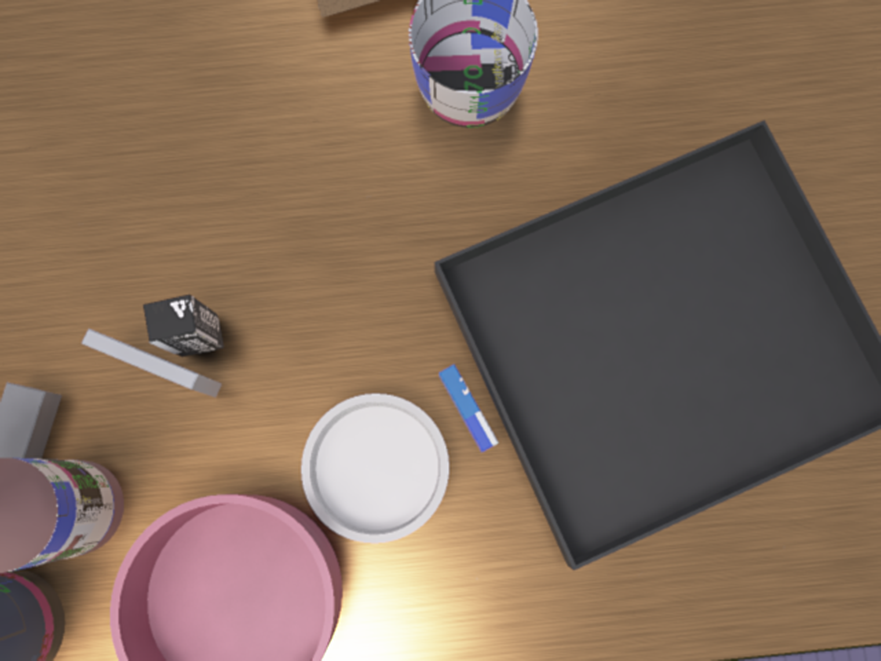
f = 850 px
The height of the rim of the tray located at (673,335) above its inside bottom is 2.3 cm.
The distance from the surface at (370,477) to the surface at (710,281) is 23.6 cm.
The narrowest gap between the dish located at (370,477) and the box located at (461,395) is 1.6 cm.
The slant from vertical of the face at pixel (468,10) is 5 degrees.
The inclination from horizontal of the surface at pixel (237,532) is 0 degrees.
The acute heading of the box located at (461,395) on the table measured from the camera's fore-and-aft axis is 28 degrees.
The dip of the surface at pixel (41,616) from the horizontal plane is 90 degrees.
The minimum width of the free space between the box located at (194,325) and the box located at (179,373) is 0.5 cm.
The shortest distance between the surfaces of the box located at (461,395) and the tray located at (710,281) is 0.8 cm.
